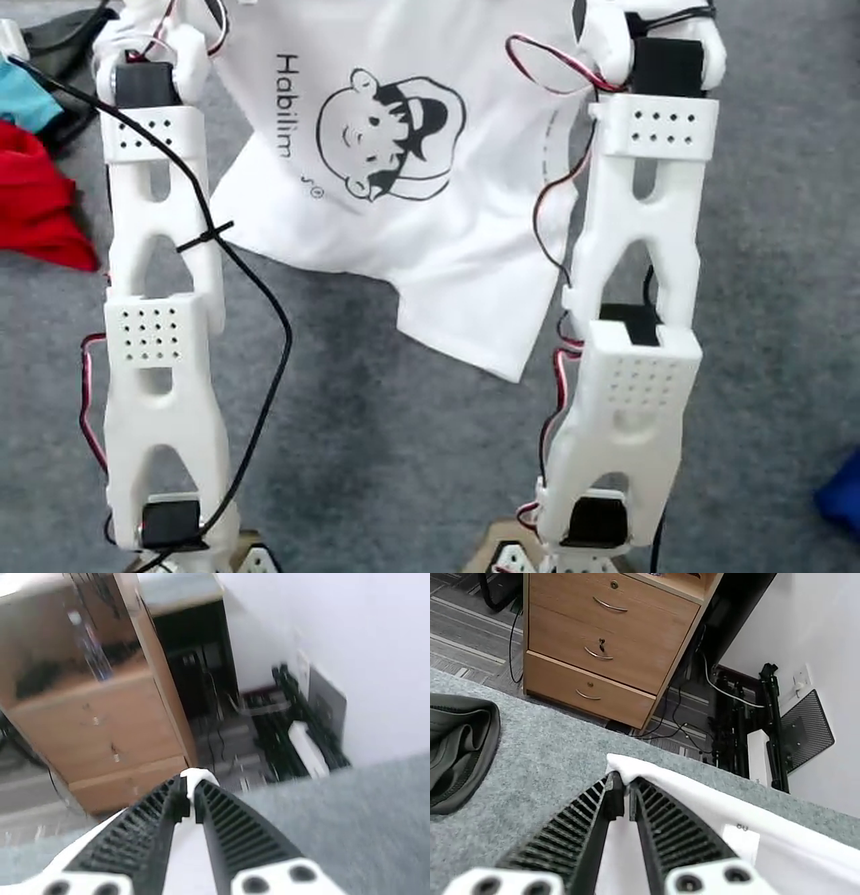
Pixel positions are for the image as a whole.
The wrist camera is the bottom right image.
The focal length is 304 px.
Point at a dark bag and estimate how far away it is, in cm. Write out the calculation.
Pixel: (457, 747)
Edges: (465, 696), (465, 804)
Apparent span = 804 - 696 = 108 px
Real span ≈ 9.1 cm
Distance = focal length · real span / apparent span = 304 · 9.1 / 108 = 25.6 cm
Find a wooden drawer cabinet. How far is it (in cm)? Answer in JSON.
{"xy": [598, 640], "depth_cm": 96.3}
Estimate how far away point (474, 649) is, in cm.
124.4
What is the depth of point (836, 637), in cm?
115.4
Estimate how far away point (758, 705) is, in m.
1.479
